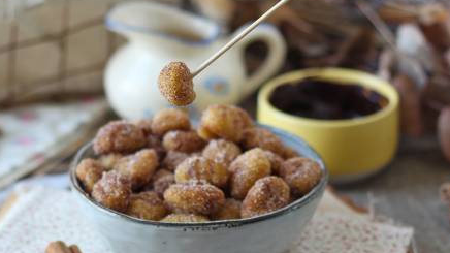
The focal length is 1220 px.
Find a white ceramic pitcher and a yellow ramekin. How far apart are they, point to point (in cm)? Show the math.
White ceramic pitcher: at (186, 46), depth ≈ 88.0 cm
Yellow ramekin: at (341, 135), depth ≈ 81.7 cm
Difference in the image plane ≈ 12.3 cm
Depth difference = 88.0 - 81.7 = 6.3 cm
Straight-line distance = sqrt(difference in the image plane^2 + depth difference^2) = sqrt(12.3^2 + 6.3^2) = 13.8 cm
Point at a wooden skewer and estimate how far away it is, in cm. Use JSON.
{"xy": [260, 20], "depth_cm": 60.7}
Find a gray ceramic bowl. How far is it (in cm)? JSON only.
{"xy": [206, 236], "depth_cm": 64.1}
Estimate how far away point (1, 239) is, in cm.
72.9
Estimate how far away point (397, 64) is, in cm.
92.3
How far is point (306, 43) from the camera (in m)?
0.972
